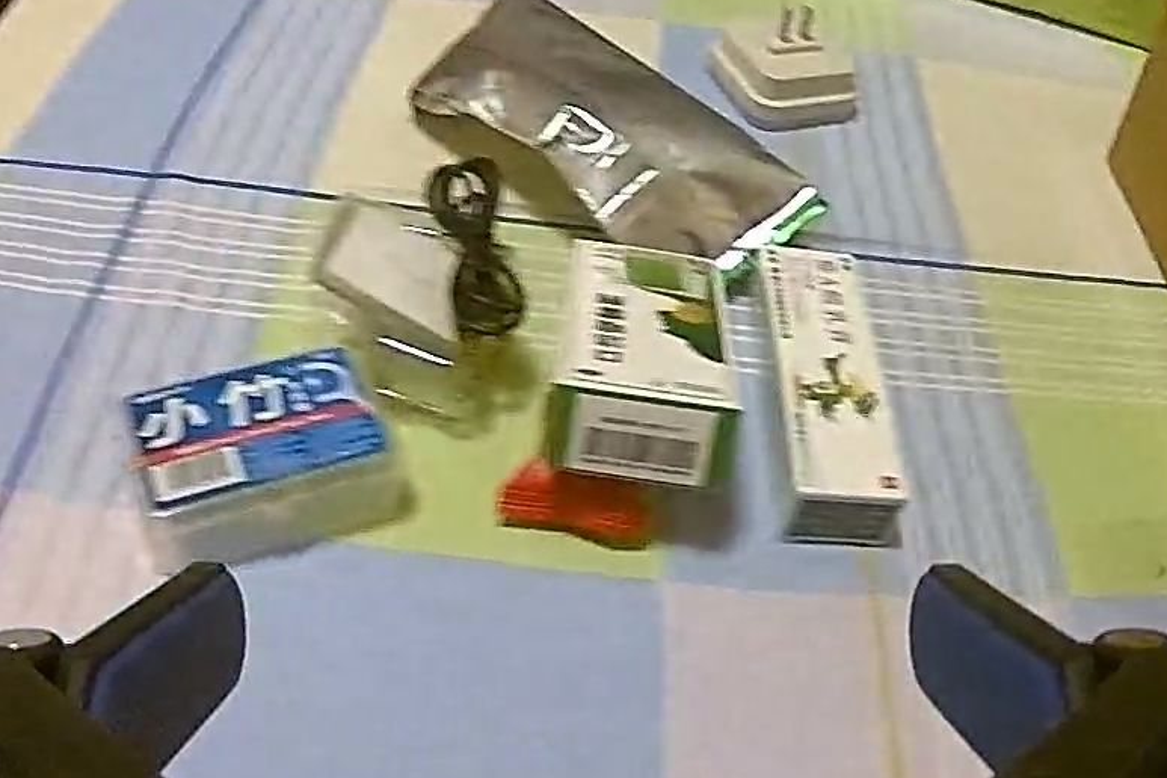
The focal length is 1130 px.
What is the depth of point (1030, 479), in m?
0.392
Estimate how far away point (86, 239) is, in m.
0.426
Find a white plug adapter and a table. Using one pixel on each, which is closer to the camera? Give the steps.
White plug adapter: at (785, 70), depth ~ 52.0 cm
Table: at (453, 750), depth ~ 29.8 cm
Depths: 29.8 < 52.0
Answer: table
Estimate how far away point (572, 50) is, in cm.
47.7
